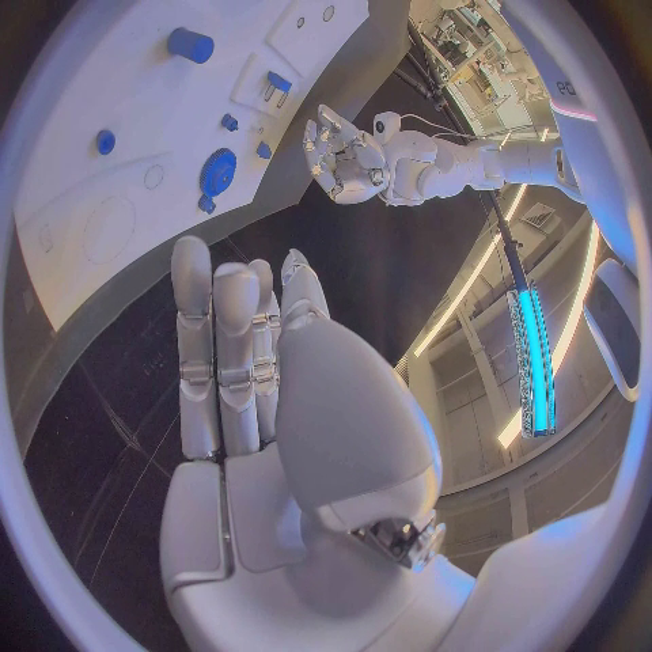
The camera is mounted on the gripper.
[request] delta depth pixel <413, 296> vs pixel <359, 216>?
[reply] approx. 15.4 cm
[request] Tell me how far into the scene pixel <268, 181> sits, measured from the camera.
[reply] approx. 37.1 cm
[request] Determine the distance from pixel <268, 181> to pixel <413, 296>.
[reply] approx. 107.8 cm
[request] For pixel <428, 310> and pixel <459, 318>, whose distance to the camera is larger?
[reply] pixel <459, 318>
[request] Please identify which of pixel <451, 268> and pixel <162, 228> is nearest the camera.
[reply] pixel <162, 228>
